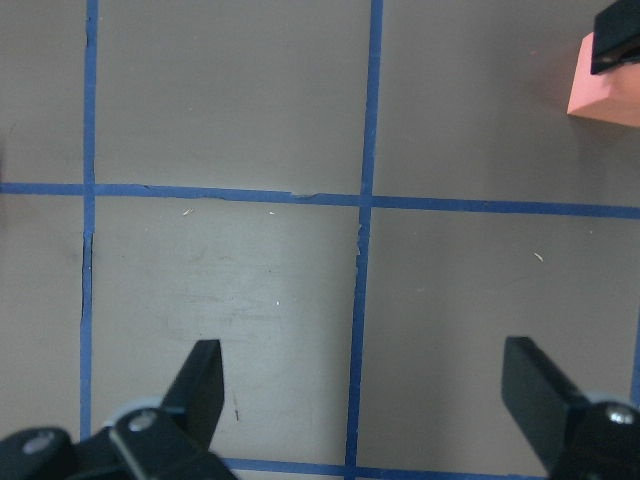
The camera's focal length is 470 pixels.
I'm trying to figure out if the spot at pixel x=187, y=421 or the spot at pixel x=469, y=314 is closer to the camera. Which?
Should be the spot at pixel x=187, y=421.
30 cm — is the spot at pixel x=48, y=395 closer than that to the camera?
no
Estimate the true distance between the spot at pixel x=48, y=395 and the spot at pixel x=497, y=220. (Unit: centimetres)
The distance is about 42.4 cm.
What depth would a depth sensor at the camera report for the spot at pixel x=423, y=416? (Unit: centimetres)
Around 40.5 cm.
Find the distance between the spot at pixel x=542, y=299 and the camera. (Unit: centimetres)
Looks like 39.4 cm.
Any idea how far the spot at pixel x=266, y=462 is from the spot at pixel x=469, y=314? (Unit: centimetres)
About 22.1 cm, straight-line.
